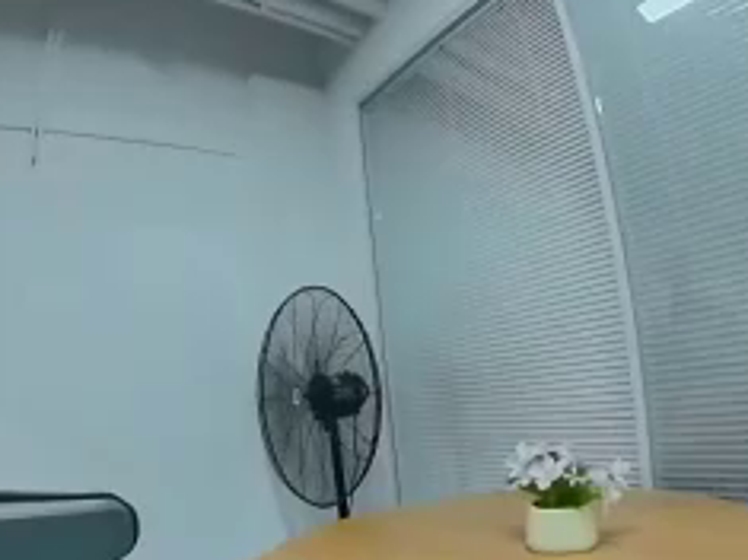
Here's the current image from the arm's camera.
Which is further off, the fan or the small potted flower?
fan
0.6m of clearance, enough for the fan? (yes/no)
Yes.
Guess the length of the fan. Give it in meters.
0.78
